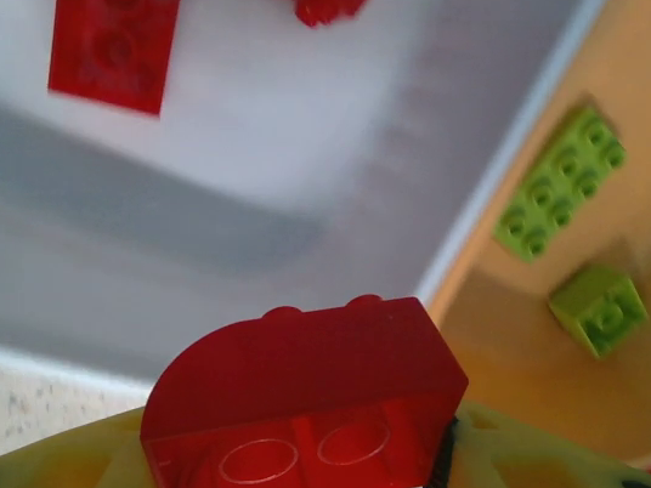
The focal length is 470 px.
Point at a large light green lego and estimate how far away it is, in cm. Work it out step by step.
Pixel: (581, 155)
Edge pixels: (502, 243), (608, 126)
Size in the image = √((608 - 502)² + (243 - 126)²) = 158 px
True size ≈ 6.4 cm
Distance = focal length × true size / size in the image = 470 × 6.4 / 158 = 19.0 cm
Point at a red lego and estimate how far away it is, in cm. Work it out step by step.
Pixel: (294, 412)
Edge pixels: (143, 443), (462, 372)
Size in the image = √((462 - 143)² + (443 - 372)²) = 327 px
True size ≈ 4.9 cm
Distance = focal length × true size / size in the image = 470 × 4.9 / 327 = 7.0 cm
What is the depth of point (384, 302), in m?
0.09
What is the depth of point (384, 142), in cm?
18.5
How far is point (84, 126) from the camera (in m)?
0.16
